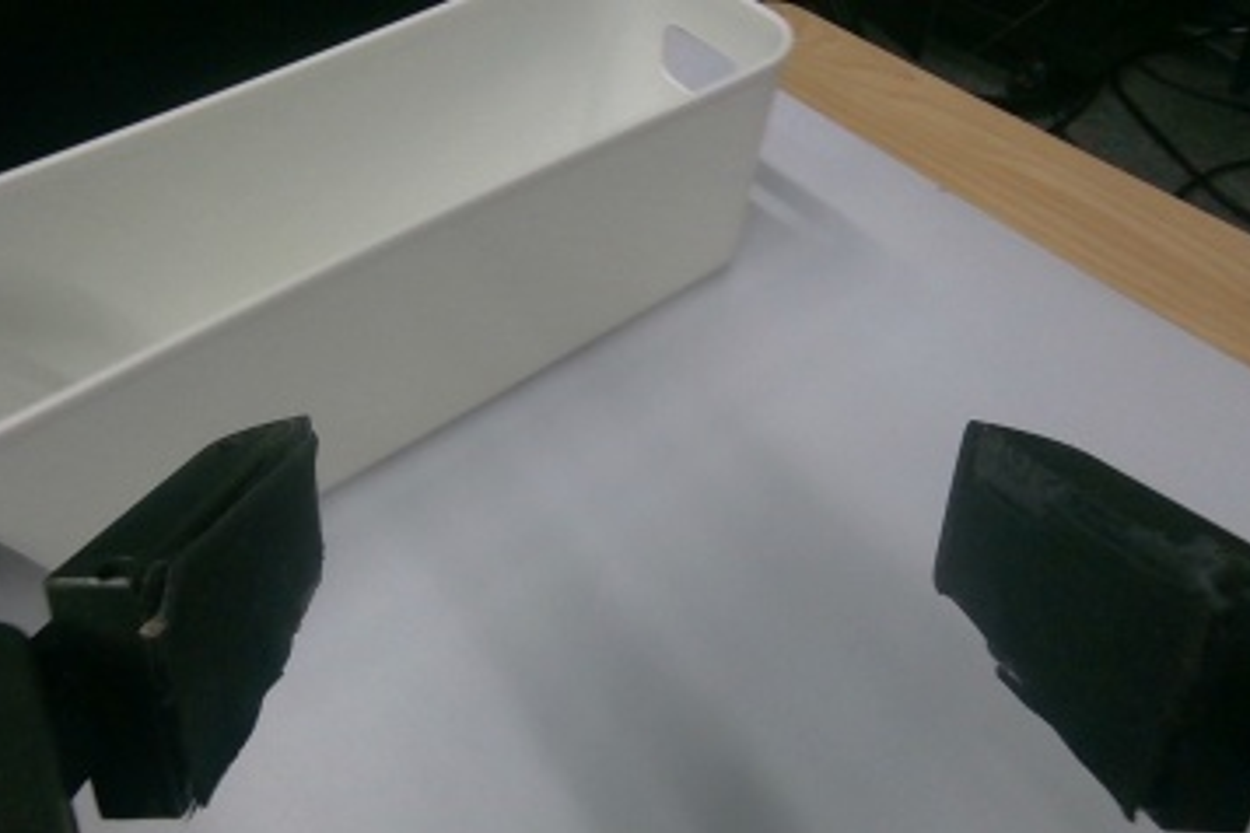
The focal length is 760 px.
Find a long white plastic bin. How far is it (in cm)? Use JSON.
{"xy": [446, 127], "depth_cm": 29.2}
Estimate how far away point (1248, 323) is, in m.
0.303
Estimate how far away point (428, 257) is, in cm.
20.6
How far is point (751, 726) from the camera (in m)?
0.210
